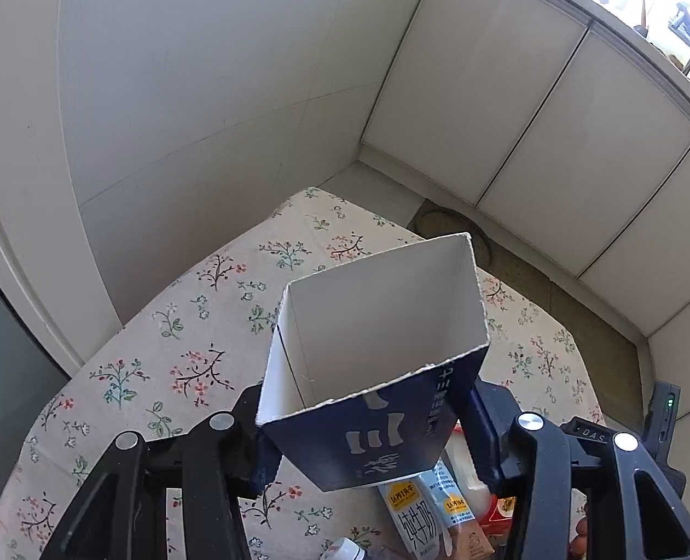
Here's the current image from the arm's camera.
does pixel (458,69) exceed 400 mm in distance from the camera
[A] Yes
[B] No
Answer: A
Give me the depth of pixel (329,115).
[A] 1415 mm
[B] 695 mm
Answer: B
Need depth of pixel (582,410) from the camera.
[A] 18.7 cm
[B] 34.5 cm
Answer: B
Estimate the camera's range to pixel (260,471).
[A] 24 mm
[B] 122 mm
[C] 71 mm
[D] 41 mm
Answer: C
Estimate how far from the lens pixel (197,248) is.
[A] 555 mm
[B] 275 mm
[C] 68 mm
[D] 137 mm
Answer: A
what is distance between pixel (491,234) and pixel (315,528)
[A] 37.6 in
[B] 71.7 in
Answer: A
